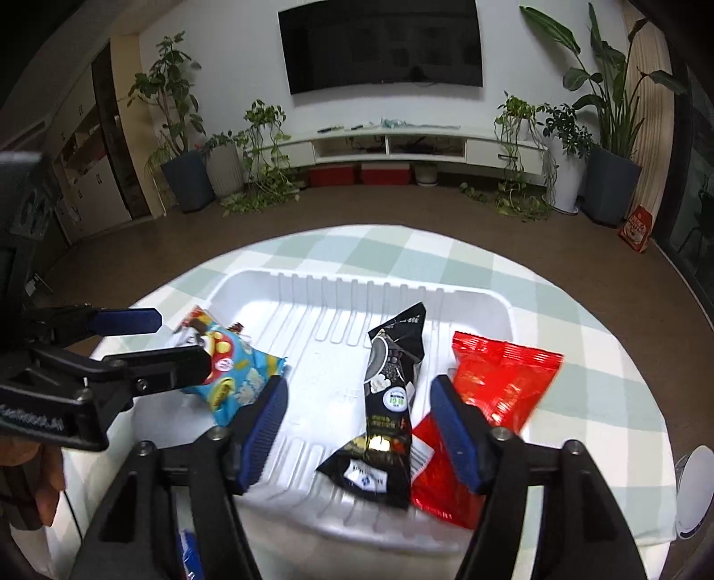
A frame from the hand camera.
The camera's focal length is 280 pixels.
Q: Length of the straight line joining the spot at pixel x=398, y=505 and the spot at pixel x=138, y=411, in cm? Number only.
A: 21.4
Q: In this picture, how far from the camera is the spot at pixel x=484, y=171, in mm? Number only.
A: 1603
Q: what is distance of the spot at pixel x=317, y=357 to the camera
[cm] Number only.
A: 22.8
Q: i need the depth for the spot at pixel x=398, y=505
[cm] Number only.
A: 11.4
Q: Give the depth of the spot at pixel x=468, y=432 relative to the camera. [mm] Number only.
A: 75
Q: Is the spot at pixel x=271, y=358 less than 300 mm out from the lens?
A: Yes.
